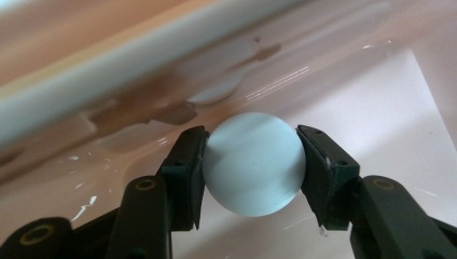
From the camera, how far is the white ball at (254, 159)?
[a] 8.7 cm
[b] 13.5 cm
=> [a]
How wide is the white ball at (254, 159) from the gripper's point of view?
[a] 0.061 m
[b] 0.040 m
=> [b]
